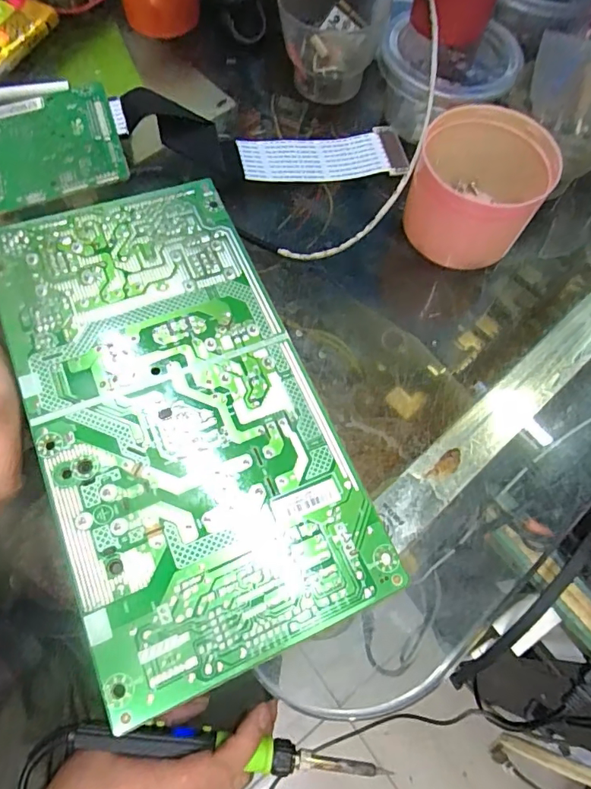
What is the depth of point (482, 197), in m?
0.225
